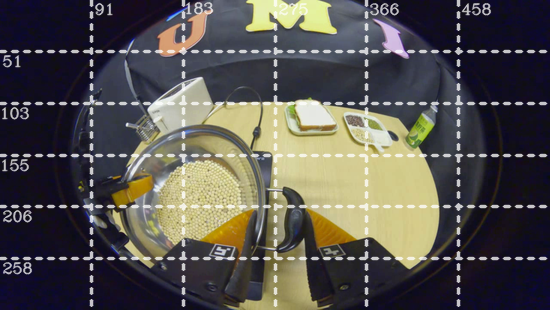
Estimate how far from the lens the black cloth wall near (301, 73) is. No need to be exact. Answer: approx. 461 mm
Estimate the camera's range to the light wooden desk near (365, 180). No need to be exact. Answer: approx. 274 mm
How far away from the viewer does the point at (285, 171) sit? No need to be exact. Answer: approx. 301 mm
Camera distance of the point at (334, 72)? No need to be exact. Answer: approx. 437 mm
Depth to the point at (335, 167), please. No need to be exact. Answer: approx. 302 mm
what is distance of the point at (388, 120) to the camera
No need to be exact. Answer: approx. 431 mm
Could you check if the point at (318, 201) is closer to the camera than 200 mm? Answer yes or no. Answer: no
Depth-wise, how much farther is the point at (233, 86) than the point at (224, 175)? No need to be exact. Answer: approx. 294 mm
